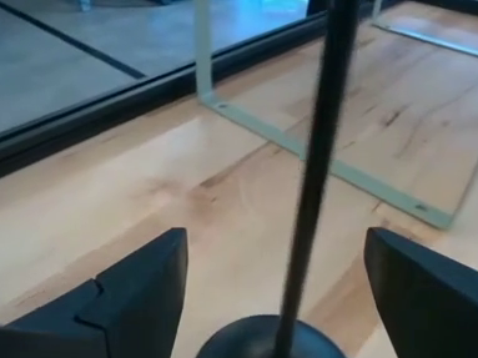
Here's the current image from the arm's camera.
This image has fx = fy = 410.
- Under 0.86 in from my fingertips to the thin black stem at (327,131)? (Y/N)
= N
